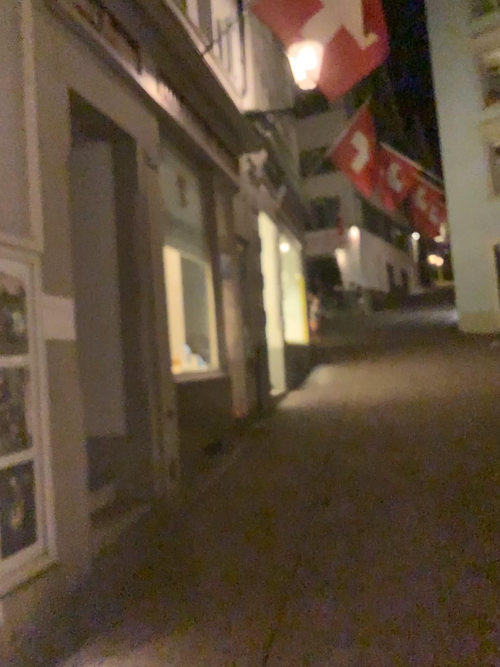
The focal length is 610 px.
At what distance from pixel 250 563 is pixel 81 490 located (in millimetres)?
1140

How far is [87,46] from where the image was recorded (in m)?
4.46

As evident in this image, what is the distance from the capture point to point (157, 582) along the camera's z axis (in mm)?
3587

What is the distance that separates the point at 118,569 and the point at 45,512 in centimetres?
85

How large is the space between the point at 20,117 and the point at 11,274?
0.83 meters

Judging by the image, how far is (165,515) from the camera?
4.69 metres

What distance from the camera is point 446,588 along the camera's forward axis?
3285mm

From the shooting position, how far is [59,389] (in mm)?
3402

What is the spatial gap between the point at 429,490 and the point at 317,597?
1.81 m

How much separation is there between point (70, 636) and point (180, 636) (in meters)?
0.55

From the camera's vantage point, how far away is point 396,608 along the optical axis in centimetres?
313

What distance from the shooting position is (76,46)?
423cm

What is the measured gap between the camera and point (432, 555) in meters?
3.69

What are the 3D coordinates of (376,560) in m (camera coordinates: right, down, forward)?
(0.76, 1.36, 3.69)

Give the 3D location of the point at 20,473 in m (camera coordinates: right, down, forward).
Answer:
(-1.12, 0.68, 2.99)

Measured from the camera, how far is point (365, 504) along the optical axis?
467 cm

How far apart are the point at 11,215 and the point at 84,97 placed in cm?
187

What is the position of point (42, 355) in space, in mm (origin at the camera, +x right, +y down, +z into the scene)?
(-1086, 115, 3183)
